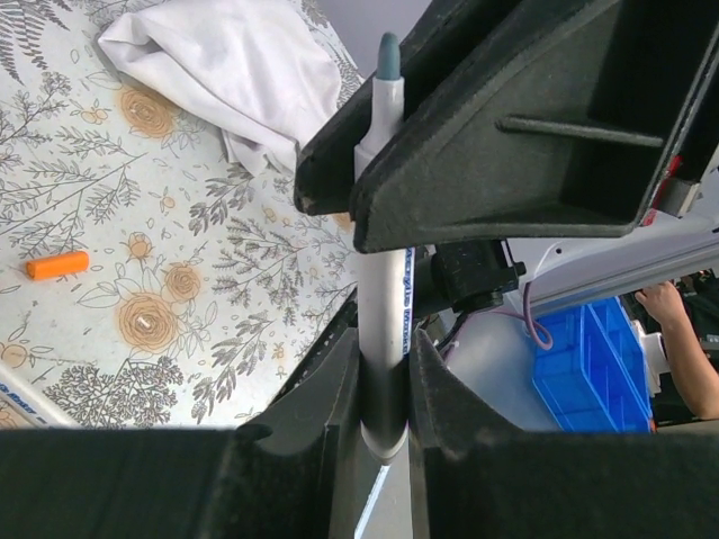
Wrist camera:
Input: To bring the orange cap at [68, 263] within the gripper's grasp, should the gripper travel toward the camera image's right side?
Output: no
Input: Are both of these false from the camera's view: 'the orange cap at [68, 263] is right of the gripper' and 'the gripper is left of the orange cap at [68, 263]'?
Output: yes
